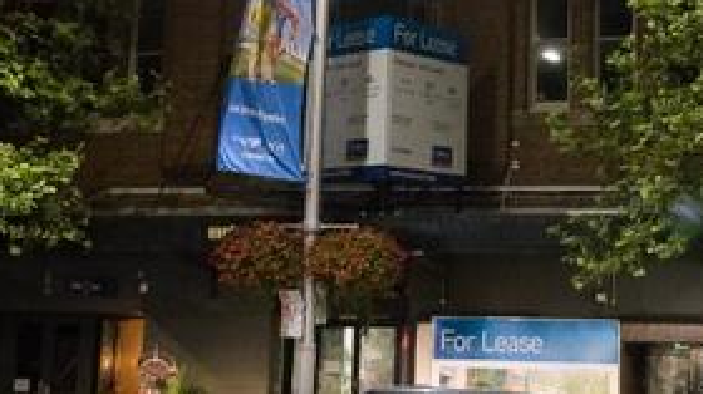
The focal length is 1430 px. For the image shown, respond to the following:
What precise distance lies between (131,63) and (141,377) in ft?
18.1

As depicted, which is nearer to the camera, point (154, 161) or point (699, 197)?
point (699, 197)

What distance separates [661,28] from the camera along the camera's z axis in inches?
705

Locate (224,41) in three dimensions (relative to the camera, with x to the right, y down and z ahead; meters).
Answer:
(-2.19, -2.70, 24.89)

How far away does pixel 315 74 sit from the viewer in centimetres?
1957

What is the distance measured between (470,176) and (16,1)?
29.0 ft

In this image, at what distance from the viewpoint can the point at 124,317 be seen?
25910mm

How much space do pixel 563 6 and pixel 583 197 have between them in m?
3.32

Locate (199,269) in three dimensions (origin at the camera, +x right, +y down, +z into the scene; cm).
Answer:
(-251, 120, 2423)

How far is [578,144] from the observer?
19.1m

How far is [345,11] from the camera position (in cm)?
2490

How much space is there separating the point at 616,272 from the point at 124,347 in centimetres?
1039

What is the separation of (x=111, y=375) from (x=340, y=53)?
7.73 meters

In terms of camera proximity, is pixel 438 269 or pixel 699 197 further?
pixel 438 269

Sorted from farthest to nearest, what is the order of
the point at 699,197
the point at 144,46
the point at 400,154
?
the point at 144,46, the point at 400,154, the point at 699,197

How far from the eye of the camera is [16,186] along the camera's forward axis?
71.5ft

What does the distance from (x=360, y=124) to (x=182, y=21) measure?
5098 millimetres

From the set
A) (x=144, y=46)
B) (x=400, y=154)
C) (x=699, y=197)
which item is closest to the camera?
(x=699, y=197)

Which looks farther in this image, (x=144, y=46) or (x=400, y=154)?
(x=144, y=46)

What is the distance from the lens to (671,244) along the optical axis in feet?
58.1

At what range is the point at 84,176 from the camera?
25314 mm

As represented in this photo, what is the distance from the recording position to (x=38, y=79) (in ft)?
76.1

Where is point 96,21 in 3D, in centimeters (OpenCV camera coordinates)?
(-451, -313, 2566)
